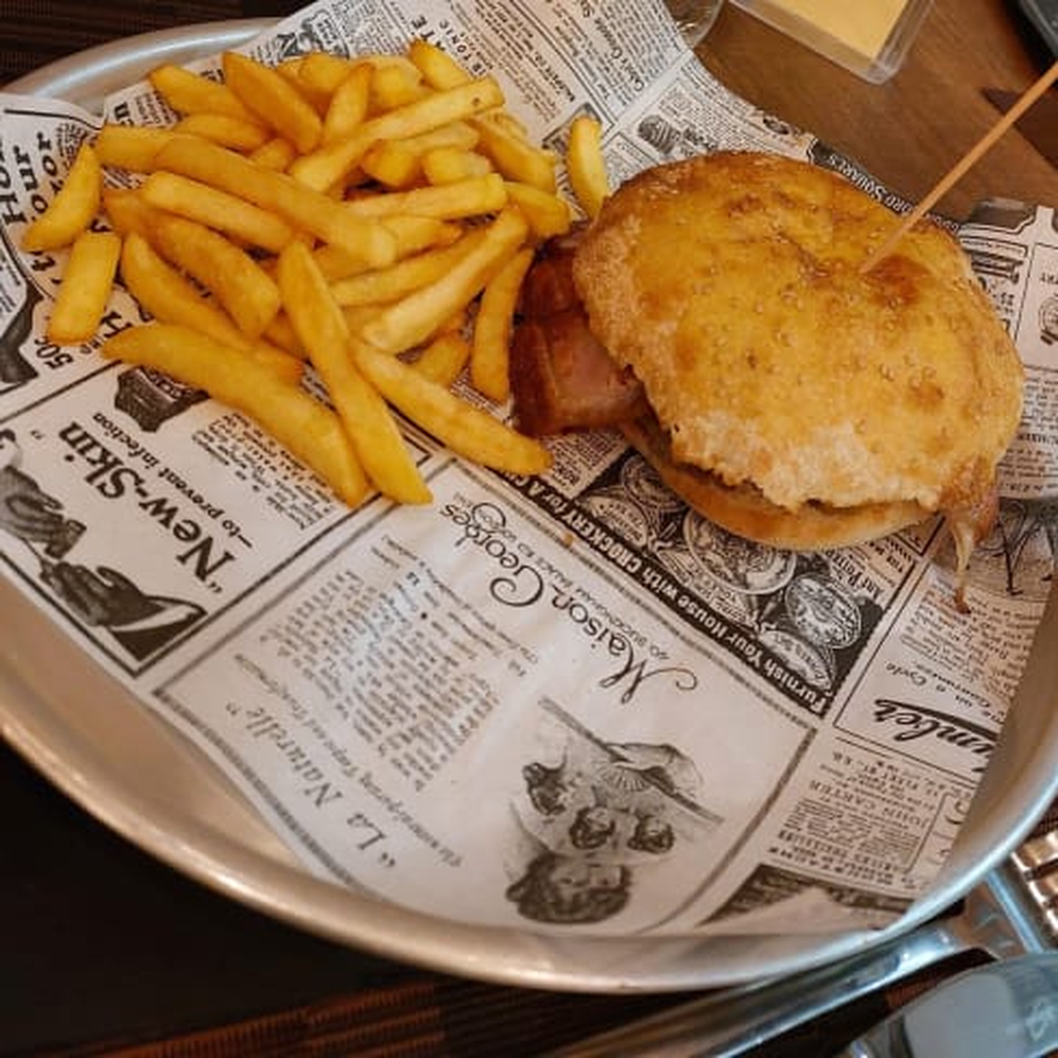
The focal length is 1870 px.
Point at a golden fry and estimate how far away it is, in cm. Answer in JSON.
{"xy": [347, 378], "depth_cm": 46.7}
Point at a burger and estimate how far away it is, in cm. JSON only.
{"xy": [777, 352], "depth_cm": 47.3}
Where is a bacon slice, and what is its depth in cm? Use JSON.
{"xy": [564, 356], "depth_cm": 49.2}
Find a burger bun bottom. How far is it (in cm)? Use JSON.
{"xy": [762, 510], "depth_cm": 48.2}
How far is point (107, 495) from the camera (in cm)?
44.5
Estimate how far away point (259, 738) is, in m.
0.410
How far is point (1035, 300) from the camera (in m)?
0.562
